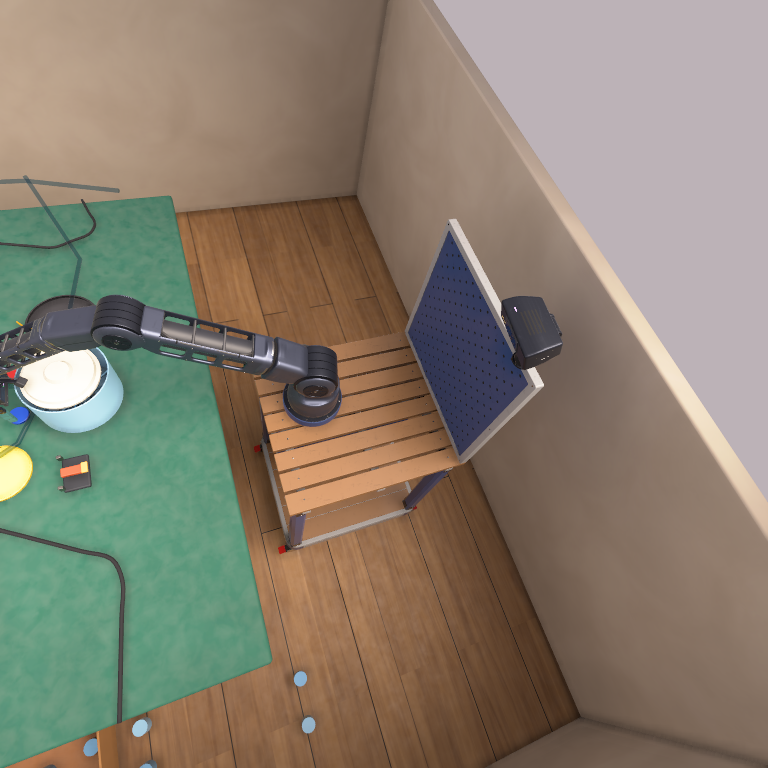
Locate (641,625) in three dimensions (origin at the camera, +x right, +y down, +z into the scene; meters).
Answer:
(0.875, 0.821, 1.635)

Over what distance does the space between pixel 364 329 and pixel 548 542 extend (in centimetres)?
152.9

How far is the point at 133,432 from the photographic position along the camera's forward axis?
1609 mm

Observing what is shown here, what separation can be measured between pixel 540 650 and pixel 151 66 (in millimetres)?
3270

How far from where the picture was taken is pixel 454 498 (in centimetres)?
248.2

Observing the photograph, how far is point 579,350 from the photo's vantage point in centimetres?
162.9

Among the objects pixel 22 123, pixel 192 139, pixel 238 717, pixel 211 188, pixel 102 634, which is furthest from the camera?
pixel 211 188

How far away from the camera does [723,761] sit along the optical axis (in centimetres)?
138.9

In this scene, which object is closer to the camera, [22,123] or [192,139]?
[22,123]

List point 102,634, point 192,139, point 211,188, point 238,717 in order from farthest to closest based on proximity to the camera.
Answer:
point 211,188
point 192,139
point 238,717
point 102,634

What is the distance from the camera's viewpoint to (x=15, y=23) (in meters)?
1.963

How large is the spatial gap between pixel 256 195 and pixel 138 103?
32.94 inches

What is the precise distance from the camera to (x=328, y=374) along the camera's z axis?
4.674 ft

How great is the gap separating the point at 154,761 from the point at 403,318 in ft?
7.744

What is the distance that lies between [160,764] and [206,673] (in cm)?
83.6

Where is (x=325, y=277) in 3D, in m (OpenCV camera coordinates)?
(-0.364, -0.664, 2.998)

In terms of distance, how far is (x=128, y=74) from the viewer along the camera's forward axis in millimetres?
2259

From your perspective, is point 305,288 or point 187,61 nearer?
point 187,61

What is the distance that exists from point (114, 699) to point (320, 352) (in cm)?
108.2

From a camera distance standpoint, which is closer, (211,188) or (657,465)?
(657,465)

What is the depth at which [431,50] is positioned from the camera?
2.085 m

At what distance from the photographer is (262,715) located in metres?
1.918

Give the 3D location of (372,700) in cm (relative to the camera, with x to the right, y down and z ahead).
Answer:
(-4.8, 132.1, 200.8)
